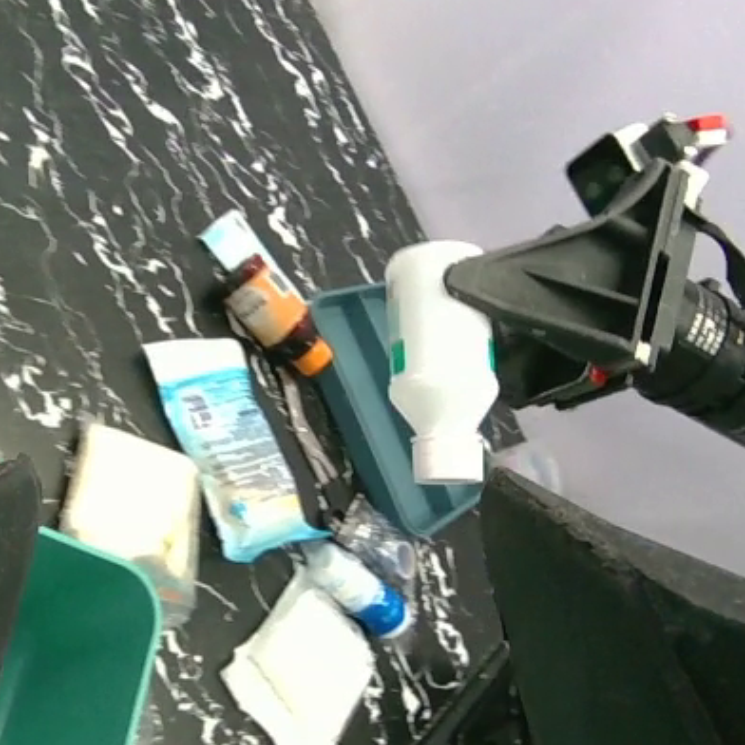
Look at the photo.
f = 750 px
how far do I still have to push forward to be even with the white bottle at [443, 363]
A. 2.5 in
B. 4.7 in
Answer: B
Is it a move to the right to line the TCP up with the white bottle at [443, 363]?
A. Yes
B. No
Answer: A
